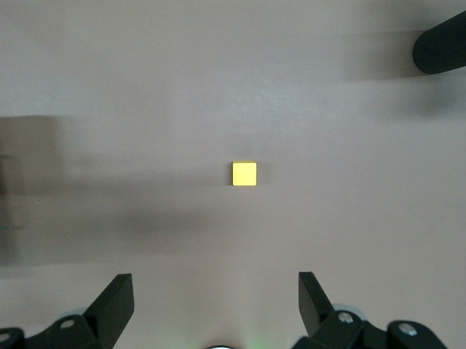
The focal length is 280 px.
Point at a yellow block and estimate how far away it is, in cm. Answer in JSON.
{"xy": [245, 170], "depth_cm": 61.9}
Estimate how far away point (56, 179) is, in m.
0.66
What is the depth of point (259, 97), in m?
0.64
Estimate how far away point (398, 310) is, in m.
0.72
